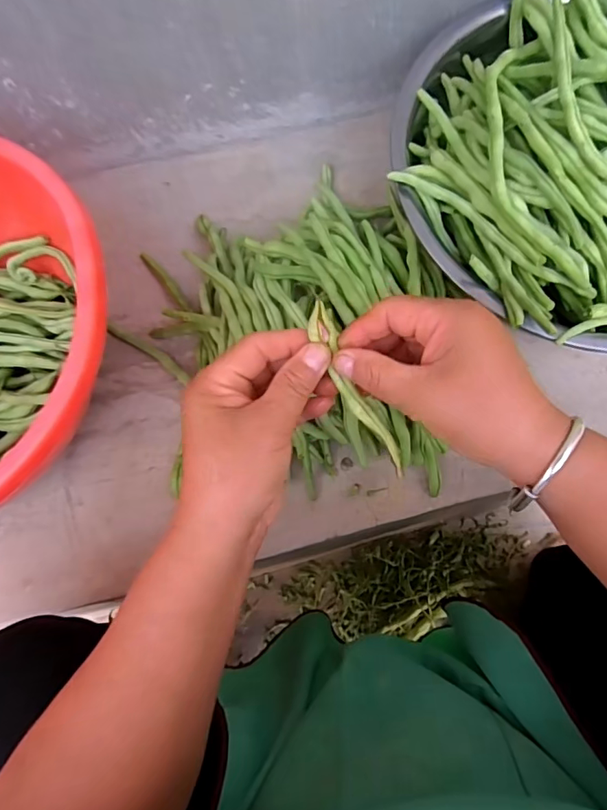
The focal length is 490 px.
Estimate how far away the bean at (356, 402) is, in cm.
27.9
